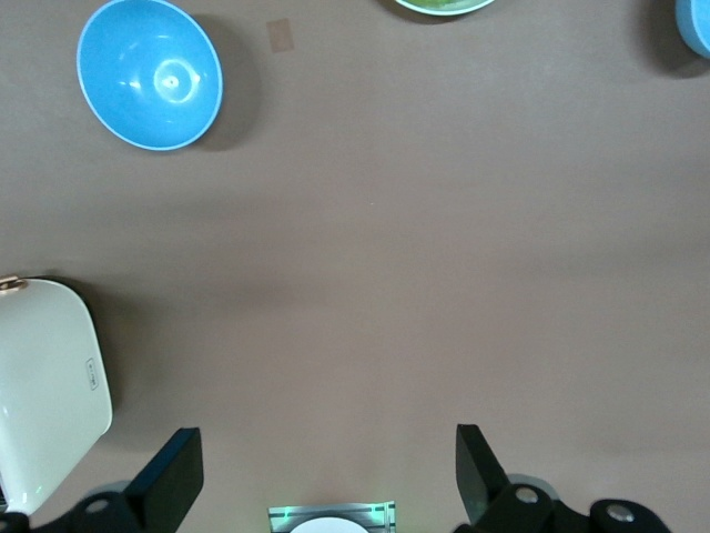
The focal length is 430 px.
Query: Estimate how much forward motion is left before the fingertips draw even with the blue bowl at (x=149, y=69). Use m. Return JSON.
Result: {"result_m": 0.296}
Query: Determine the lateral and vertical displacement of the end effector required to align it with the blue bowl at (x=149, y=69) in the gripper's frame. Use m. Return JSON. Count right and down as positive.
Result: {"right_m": -0.205, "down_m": -0.245}
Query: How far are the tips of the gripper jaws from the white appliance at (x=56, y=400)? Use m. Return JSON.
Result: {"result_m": 0.444}
